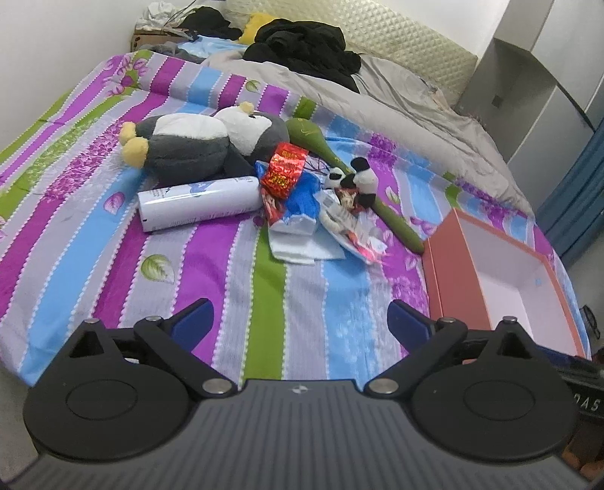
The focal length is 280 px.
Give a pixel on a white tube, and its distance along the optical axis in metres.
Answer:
[199,201], 0.398 metres

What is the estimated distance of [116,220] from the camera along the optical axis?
368 mm

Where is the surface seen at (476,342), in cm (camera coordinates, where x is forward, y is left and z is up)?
(7.8, -5.9, -3.5)

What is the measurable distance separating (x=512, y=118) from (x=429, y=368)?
2.441 metres

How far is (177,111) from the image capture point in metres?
0.633

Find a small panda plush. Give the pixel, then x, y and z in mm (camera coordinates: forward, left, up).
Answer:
[358, 175], at (546, -113, 123)

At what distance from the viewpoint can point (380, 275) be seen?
467mm

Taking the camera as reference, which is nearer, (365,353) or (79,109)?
(365,353)

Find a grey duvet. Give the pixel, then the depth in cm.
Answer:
(396, 98), 100.7 cm

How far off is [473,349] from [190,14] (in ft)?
6.761

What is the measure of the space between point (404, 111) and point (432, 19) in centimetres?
126.7

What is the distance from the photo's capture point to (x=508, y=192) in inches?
33.09

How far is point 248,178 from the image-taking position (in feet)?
1.508

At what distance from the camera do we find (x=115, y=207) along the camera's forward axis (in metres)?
0.384

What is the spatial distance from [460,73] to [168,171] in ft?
7.069

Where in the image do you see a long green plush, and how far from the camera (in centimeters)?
[324,146], 64.6 centimeters

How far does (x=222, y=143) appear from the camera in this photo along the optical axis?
454 mm

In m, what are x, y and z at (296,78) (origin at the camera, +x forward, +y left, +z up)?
(0.772, 0.015, 0.491)

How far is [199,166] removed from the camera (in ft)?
1.370

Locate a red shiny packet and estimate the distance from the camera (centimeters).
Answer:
[283,169], 47.3 centimeters

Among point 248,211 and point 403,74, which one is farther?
point 403,74

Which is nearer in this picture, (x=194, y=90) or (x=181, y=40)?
(x=194, y=90)
